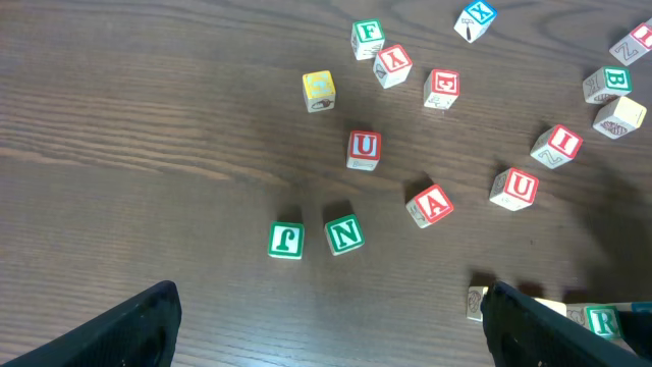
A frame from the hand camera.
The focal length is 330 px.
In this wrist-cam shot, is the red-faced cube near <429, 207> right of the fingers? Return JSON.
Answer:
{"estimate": true}
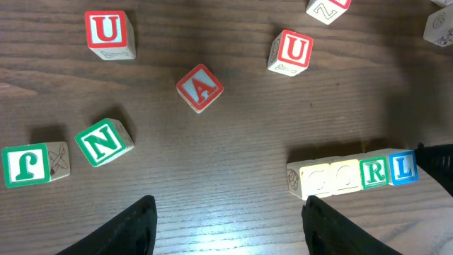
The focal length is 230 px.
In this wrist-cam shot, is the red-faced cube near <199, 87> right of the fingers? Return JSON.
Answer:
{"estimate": false}
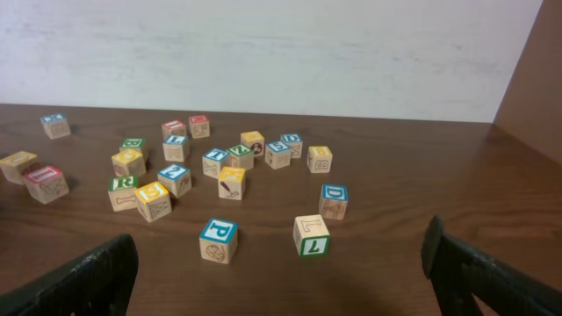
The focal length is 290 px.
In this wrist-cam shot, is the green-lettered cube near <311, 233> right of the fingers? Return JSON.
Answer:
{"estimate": true}
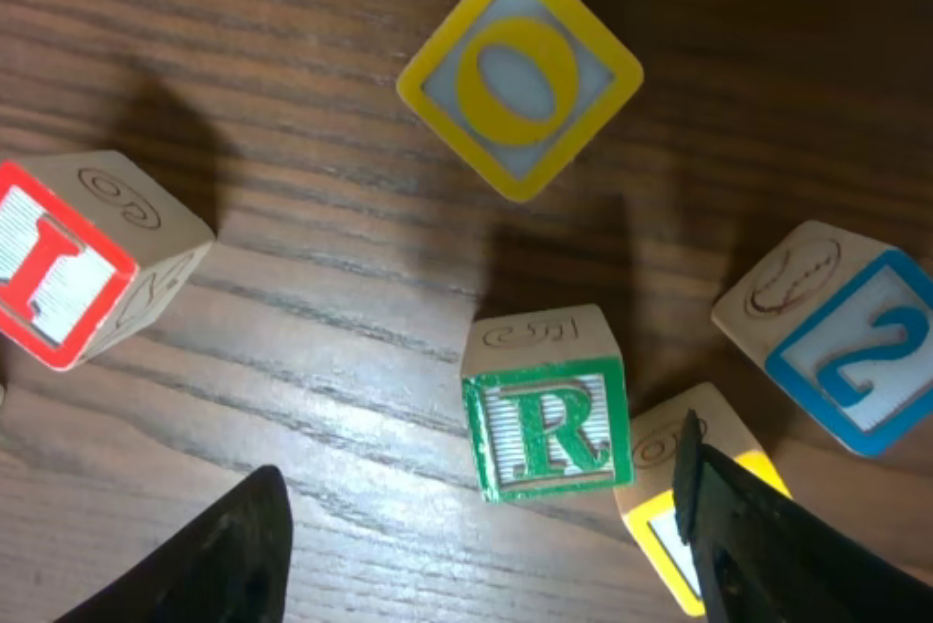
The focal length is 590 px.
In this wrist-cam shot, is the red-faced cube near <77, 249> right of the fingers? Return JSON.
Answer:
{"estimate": false}
